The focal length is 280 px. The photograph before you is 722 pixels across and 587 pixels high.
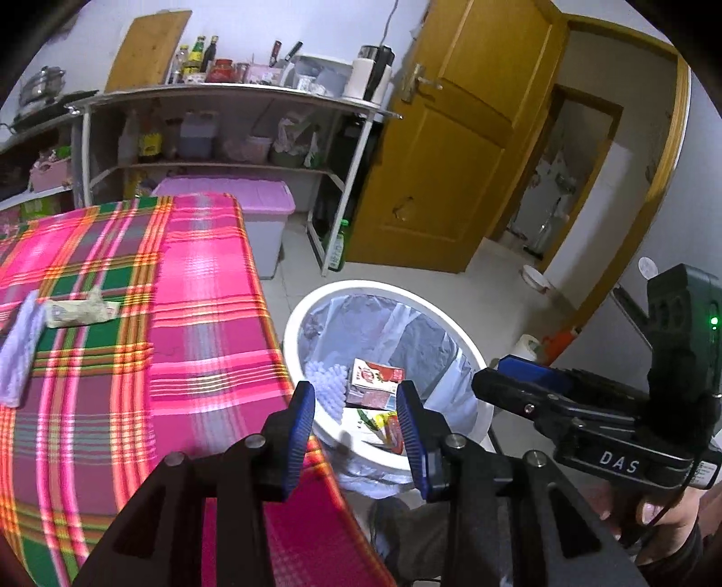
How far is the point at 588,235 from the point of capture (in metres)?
1.692

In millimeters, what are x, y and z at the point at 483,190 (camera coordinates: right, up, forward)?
(666, 666, 1262)

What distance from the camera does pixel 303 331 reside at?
0.295 m

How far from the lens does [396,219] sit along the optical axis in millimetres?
1244

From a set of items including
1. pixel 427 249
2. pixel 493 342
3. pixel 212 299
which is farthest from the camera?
pixel 427 249

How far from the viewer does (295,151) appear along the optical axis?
1.009 meters

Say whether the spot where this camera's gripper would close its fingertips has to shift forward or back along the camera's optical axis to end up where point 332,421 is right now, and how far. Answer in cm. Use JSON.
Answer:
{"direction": "forward", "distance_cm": 7.5}

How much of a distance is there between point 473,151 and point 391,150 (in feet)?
1.443

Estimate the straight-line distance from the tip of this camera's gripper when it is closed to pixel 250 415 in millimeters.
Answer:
83

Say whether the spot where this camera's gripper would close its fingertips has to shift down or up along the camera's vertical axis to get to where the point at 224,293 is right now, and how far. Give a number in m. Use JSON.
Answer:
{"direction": "up", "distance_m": 0.055}

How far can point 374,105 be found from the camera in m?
0.724

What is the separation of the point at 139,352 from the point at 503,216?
3.037m

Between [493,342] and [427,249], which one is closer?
[493,342]

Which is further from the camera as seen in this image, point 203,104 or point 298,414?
point 203,104

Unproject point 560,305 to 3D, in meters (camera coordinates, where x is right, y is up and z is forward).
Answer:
(1.794, 0.090, 1.986)

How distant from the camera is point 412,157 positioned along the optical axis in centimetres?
103.8

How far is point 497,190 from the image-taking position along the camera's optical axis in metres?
1.291

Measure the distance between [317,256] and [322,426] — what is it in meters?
1.170

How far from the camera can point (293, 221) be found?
144.4cm

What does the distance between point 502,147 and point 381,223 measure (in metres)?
0.775

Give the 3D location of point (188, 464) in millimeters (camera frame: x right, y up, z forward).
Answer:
(-50, -44, 62)

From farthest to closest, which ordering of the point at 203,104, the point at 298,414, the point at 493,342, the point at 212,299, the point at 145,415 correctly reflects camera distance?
the point at 493,342, the point at 203,104, the point at 212,299, the point at 145,415, the point at 298,414

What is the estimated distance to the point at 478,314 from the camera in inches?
54.28

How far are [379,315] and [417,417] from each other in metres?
0.294

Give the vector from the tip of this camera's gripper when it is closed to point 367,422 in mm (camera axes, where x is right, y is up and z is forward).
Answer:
(13, -103, 207)

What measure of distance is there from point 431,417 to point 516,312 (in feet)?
5.773
